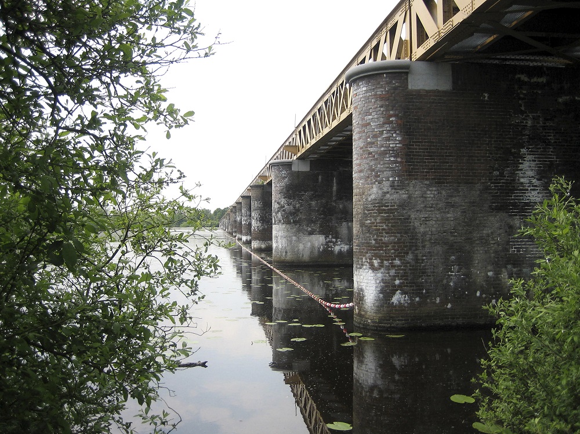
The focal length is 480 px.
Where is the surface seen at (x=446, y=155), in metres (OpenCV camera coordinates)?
(3.01, -1.19, 9.23)

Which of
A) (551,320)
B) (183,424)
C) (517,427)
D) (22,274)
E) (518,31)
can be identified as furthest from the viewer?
(518,31)

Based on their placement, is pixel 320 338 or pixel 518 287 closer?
pixel 518 287

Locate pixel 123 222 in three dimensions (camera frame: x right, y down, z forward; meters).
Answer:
(-1.27, 0.04, 3.69)

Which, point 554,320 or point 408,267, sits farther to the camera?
point 408,267

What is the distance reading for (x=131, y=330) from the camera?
268cm

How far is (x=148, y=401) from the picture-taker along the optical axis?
9.21ft

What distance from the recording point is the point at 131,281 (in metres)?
3.20

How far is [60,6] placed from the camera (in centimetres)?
254

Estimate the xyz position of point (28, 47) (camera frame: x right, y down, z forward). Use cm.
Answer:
(-143, -93, 262)

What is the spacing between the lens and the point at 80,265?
10.0ft

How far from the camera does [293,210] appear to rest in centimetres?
2230

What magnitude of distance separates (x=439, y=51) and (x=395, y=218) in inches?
123

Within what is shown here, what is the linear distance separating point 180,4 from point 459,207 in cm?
739

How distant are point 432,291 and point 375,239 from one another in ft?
4.75

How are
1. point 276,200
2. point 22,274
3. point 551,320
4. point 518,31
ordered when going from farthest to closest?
point 276,200 → point 518,31 → point 551,320 → point 22,274

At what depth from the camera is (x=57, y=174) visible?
2.26 m

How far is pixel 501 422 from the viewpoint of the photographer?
15.8 ft

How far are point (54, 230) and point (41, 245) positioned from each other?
0.67 ft

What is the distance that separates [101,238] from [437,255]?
6879mm

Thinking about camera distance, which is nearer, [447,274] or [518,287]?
[518,287]

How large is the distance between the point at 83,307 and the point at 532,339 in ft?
9.30

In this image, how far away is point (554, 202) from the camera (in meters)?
3.28
